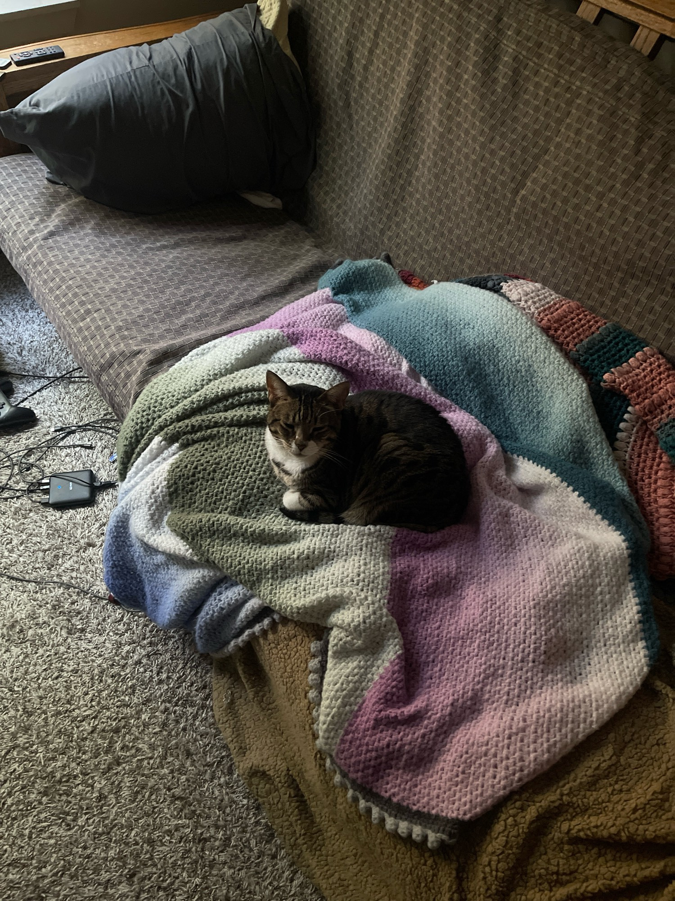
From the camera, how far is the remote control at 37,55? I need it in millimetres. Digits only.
2454
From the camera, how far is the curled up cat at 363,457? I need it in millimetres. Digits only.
1782
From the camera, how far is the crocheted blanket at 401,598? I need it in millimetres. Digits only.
1604
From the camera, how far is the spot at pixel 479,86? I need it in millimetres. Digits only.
2047
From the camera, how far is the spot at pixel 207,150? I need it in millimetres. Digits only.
2333
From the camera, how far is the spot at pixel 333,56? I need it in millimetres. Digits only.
2320
